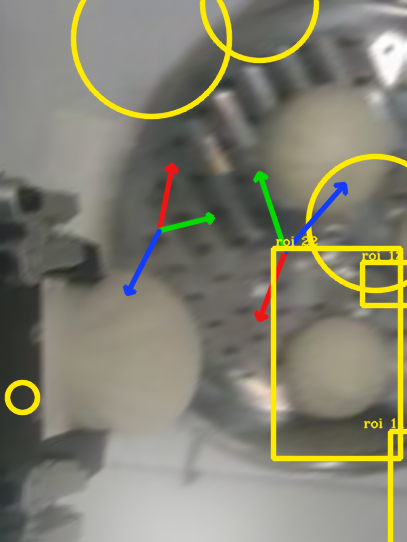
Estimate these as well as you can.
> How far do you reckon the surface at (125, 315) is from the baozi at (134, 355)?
Estimated: 1.7 cm.
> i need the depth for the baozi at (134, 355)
It's roughly 22.4 cm from the lens.
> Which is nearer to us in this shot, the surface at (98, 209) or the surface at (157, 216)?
The surface at (98, 209) is in front.
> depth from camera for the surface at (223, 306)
Depth: 38.4 cm.
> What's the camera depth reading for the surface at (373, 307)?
Its depth is about 38.7 cm.
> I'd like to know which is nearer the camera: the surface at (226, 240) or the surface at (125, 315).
It looks like the surface at (125, 315) is nearer.
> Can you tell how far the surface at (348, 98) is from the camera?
Somewhere near 32.2 cm.
